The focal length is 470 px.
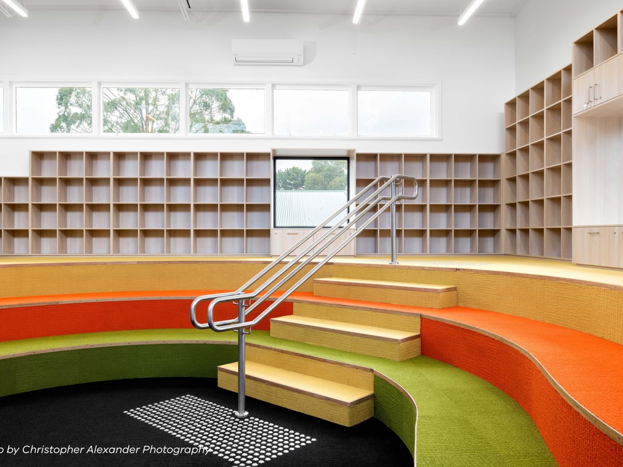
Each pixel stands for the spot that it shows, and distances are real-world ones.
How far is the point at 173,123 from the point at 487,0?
5159 millimetres

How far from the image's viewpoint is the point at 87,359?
3748mm

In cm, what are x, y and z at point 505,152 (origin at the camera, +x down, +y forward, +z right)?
(-124, 712, 297)

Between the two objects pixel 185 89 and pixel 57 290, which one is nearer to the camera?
pixel 57 290

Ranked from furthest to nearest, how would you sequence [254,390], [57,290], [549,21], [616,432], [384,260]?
[549,21]
[384,260]
[57,290]
[254,390]
[616,432]

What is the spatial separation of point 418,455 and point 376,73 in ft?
21.6

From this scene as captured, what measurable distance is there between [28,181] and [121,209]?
137cm

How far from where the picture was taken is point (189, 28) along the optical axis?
286 inches

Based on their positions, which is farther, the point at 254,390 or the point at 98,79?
the point at 98,79

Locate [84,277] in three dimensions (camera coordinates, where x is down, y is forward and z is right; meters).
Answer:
(0.44, 4.63, -2.25)

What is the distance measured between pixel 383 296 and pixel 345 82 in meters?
4.62

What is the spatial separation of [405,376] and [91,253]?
5842 millimetres

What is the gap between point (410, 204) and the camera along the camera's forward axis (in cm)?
715

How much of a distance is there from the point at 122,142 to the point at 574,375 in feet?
23.0

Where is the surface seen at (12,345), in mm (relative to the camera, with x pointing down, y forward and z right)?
(888, 3696, -2363)

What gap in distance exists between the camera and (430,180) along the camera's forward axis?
23.9 feet

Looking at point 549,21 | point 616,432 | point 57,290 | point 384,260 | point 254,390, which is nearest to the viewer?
point 616,432

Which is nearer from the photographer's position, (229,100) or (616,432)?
(616,432)

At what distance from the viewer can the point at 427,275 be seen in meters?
3.88

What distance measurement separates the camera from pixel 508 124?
7084 mm

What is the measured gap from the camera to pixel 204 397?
3.32 meters

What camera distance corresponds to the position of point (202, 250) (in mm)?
7191

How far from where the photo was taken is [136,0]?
7019mm
